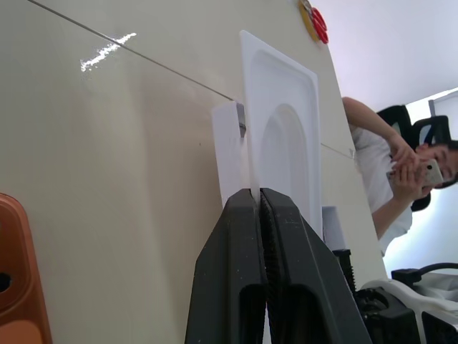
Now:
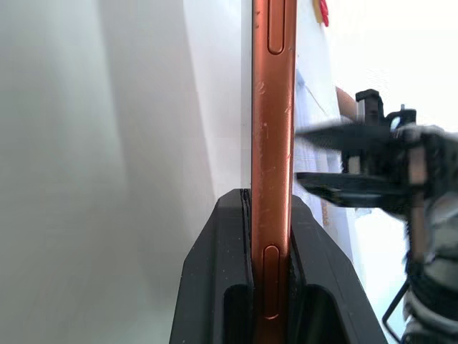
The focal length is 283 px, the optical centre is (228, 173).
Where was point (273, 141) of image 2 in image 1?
moved
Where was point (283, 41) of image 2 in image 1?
moved
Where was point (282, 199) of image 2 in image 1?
moved
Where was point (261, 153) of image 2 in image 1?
moved
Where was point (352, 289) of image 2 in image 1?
on the gripper
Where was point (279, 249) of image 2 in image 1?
moved
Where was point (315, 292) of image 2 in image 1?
on the gripper
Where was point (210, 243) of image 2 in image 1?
on the gripper
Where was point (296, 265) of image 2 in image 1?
on the gripper
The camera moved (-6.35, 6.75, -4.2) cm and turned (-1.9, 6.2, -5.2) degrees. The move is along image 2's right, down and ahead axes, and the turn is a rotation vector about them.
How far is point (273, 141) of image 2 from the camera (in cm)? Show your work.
Match in image 1: it moved, so can't triangulate
Estimated depth ~ 6.3 cm
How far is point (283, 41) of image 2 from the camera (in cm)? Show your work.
Match in image 1: it moved, so can't triangulate
Estimated depth ~ 6.3 cm
